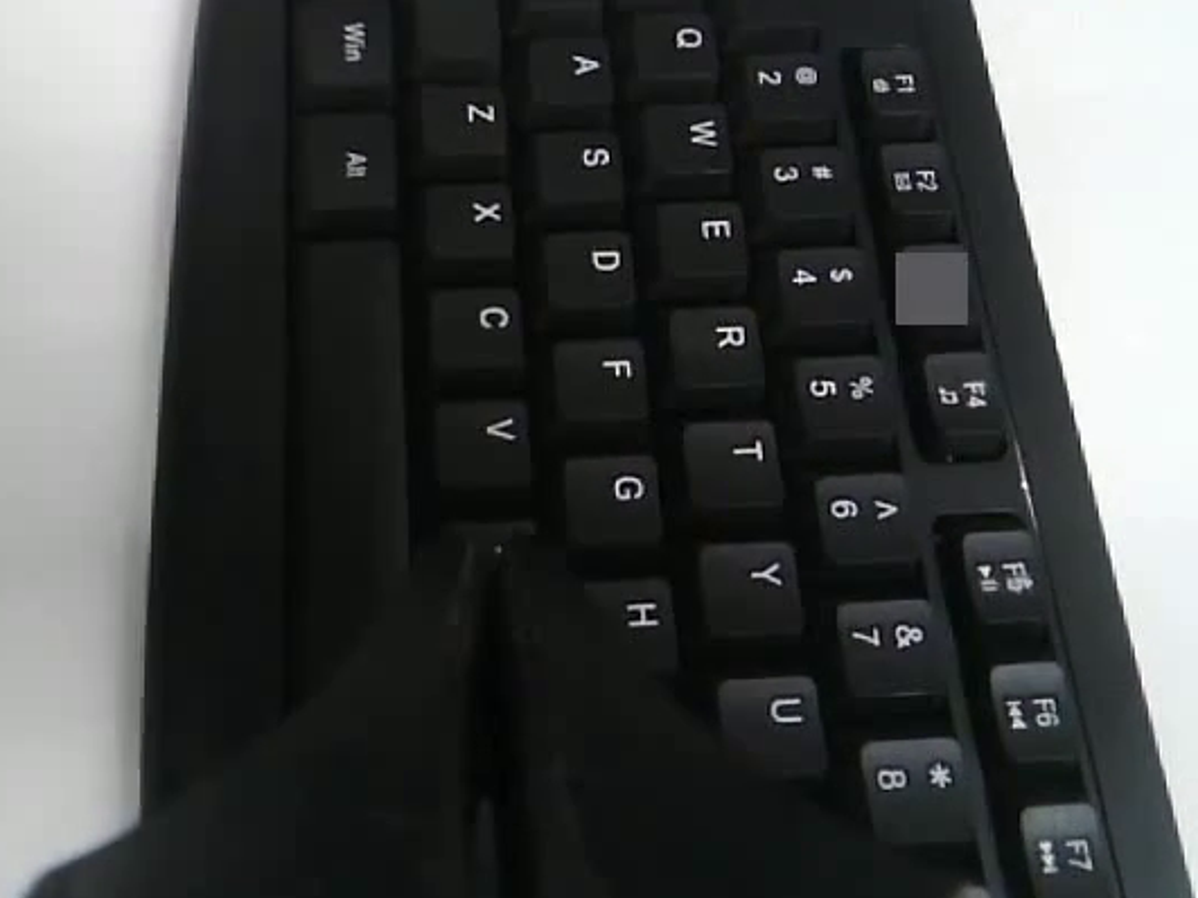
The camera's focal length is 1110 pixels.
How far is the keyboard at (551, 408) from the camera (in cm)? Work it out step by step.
Actual span: about 14.4 cm
Edges: (163, 408), (1068, 408)
Span in the image = 1068 - 163 = 905 px
Distance = focal length * actual span / span in the image = 1110 * 14.4 / 905 = 17.7 cm
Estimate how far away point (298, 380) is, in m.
0.17
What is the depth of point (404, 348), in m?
0.18
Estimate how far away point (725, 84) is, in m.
0.20
